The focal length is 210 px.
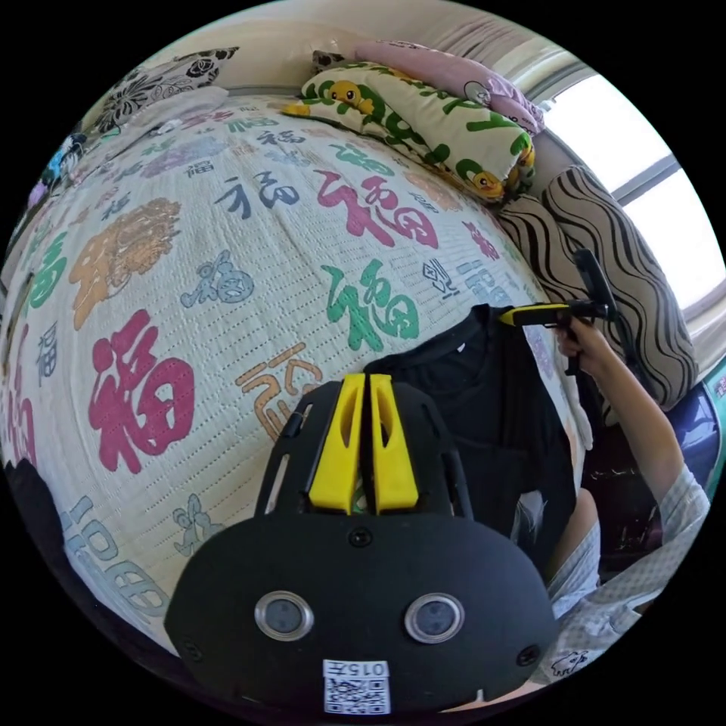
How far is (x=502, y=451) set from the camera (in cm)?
25.1

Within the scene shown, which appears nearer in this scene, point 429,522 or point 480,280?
point 429,522

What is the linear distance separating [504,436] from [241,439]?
12.44 inches

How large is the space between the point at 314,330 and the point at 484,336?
0.248 metres

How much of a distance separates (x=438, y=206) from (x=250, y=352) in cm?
52.5

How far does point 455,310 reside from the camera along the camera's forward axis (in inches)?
11.04

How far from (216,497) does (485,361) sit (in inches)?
13.44

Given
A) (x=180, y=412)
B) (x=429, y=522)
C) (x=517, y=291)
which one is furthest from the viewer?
(x=517, y=291)

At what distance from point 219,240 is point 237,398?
0.576ft

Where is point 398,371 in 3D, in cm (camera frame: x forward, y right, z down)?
(20.4, 3.1, 0.1)

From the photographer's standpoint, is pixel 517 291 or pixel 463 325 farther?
pixel 517 291

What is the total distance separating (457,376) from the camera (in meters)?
0.241

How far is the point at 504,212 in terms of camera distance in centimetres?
60.0

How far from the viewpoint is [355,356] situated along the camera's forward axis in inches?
7.79

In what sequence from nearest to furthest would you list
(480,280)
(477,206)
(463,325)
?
(463,325), (480,280), (477,206)

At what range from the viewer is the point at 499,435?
0.255m

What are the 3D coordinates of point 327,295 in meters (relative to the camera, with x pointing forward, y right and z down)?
(0.203, -0.040, -0.075)

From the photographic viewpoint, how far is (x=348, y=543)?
4.4cm

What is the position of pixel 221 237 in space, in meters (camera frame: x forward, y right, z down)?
(0.175, -0.161, -0.148)

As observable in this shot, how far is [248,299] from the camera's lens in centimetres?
17.3

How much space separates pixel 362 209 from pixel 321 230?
0.333 feet

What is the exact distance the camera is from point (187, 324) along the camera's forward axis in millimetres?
147

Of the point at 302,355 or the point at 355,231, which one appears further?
the point at 355,231
